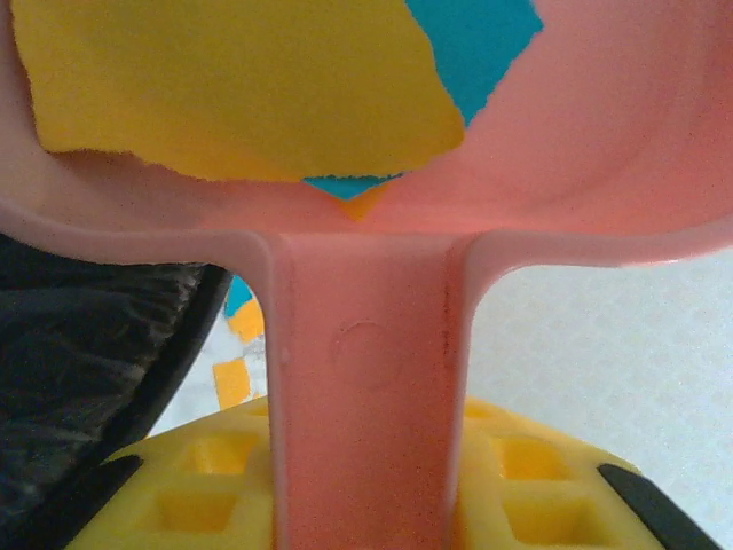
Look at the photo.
1. Compute the depth of the surface at (464, 212) in camera coordinates. [m] Roughly is fine.
Approximately 0.08m
2. What's the camera depth reading for the surface at (219, 484) (m)? Roughly is fine.
Approximately 0.06m
3. camera to the large yellow scrap @ (230, 93) distance pls
[m] Roughly is fine.
Approximately 0.08m
4. What is the depth value of the surface at (223, 195) (m)? Roughly is fine.
Approximately 0.09m
5. Depth to the surface at (257, 463), please. [m] Roughly is fine.
Approximately 0.06m
